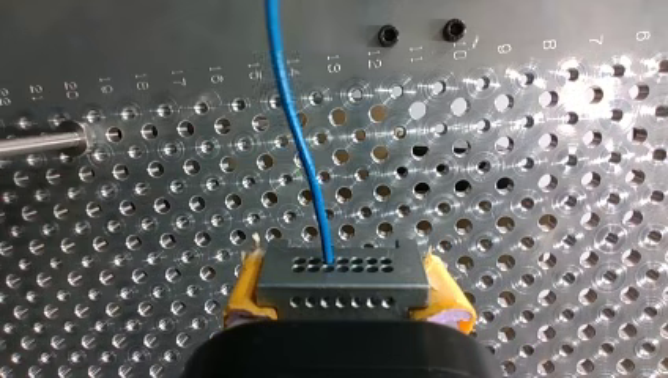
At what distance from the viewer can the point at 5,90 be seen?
25.5 cm

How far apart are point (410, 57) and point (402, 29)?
0.013 meters

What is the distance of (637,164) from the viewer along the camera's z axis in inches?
8.90

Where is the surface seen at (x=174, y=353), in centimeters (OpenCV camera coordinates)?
(-9.5, 8.9, 28.0)

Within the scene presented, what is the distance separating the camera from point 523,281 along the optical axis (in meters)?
0.247

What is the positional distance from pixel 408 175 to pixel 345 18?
0.269 ft

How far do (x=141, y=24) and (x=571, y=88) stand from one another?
21.1 centimetres

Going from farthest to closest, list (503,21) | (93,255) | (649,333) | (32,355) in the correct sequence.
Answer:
(32,355) > (93,255) > (649,333) > (503,21)

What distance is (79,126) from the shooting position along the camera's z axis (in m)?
0.252

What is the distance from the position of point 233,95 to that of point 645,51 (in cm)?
19.4

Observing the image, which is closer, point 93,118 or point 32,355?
point 93,118

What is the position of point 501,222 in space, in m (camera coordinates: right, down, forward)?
(0.085, 0.011, 0.244)

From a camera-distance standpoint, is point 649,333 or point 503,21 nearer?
point 503,21

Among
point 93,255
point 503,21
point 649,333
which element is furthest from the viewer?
point 93,255

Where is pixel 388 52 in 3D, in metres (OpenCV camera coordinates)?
(0.025, -0.072, 0.228)

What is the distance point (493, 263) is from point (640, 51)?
0.389 feet

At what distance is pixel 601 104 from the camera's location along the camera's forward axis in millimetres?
222

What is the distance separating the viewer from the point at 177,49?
0.240m

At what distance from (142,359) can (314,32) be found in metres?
0.211

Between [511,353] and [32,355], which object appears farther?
[32,355]

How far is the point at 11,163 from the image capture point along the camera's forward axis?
26.4cm

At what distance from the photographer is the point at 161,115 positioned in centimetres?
24.9

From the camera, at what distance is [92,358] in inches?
11.27
